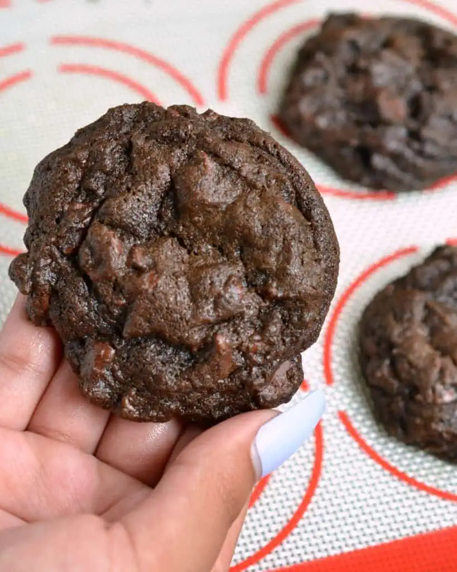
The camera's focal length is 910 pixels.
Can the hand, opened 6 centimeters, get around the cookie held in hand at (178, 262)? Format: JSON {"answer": false}
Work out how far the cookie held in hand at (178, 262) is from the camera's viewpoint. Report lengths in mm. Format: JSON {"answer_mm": 234}
